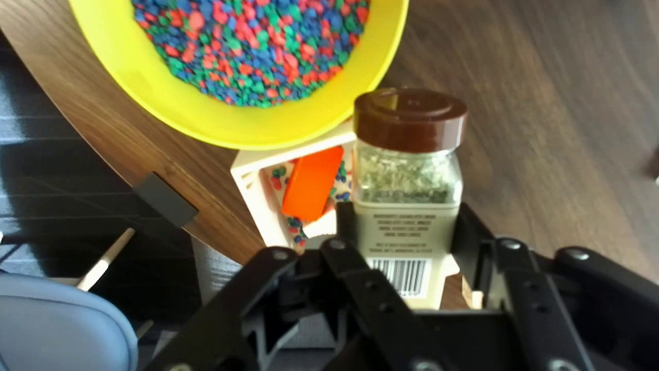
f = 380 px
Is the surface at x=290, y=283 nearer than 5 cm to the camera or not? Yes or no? No
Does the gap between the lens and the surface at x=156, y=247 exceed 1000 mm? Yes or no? Yes
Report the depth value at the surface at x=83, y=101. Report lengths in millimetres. Roughly 282 mm.
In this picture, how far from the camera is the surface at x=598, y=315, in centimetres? It's roughly 11.1 cm from the lens.
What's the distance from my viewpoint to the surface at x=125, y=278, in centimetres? Around 168.0 cm.
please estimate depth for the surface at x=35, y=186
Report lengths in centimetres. I'd estimate 142.0 cm.
